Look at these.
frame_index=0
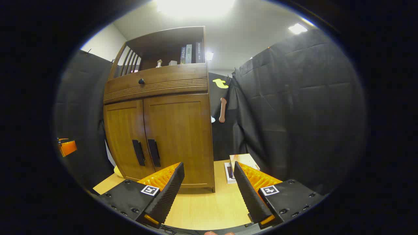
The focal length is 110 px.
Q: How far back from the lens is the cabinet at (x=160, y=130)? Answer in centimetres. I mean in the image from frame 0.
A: ~40.1 centimetres
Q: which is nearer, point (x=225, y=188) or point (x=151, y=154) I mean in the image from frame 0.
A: point (x=151, y=154)
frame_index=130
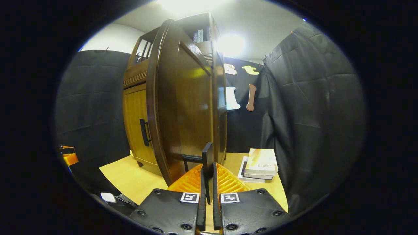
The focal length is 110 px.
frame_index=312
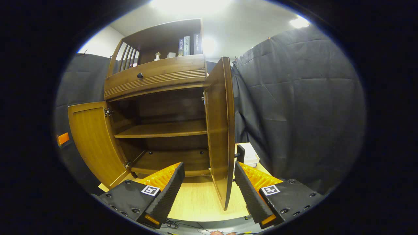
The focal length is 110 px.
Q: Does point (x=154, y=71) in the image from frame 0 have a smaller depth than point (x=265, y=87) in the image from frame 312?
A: yep
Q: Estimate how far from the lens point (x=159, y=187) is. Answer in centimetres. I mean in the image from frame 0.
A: ~7.4 centimetres
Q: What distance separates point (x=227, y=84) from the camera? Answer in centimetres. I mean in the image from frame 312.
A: ~13.9 centimetres
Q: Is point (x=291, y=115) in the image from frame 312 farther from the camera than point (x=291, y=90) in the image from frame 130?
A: yep
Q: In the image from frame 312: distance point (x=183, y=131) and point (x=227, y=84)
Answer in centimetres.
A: ~27.1 centimetres
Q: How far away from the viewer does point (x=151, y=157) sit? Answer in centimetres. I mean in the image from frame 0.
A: ~38.2 centimetres
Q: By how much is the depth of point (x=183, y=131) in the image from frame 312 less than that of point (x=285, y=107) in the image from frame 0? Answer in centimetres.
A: 36.9 centimetres
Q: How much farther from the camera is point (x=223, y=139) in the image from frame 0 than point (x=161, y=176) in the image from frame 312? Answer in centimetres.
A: 127.0 centimetres
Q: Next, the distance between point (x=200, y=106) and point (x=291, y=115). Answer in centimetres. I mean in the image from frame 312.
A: ~55.9 centimetres
